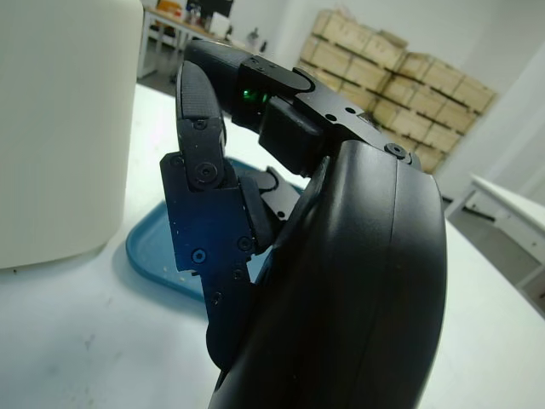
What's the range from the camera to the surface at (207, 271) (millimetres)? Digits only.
73
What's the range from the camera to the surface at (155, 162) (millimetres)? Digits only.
308
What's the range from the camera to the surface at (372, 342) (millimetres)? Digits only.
51
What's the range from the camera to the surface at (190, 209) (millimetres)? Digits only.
76
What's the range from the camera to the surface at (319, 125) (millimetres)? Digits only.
92
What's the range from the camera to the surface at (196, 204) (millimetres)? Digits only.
76
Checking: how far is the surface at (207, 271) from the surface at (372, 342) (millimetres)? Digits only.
45
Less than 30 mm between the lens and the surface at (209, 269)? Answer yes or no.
no
